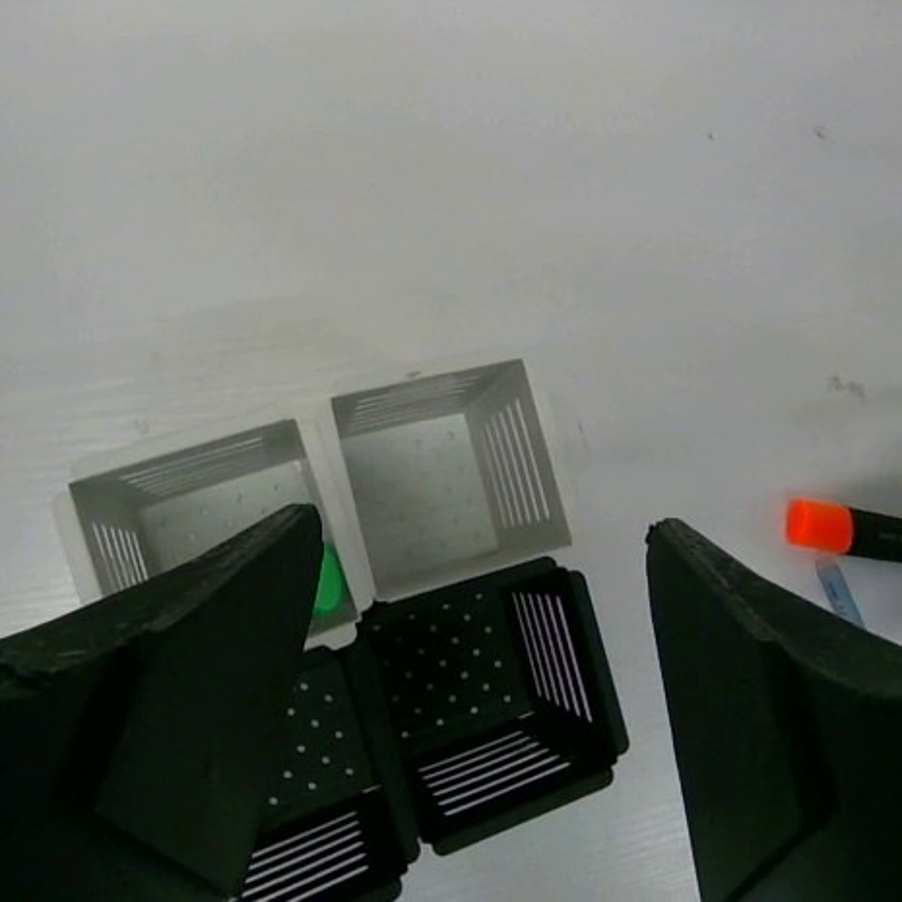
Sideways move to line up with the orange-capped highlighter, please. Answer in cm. Laterally, the orange-capped highlighter lies away from the gripper tips by 17.5 cm to the right.
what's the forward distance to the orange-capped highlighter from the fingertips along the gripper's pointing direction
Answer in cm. Projected onto the approach axis, the distance from the fingertips to the orange-capped highlighter comes to 15.2 cm.
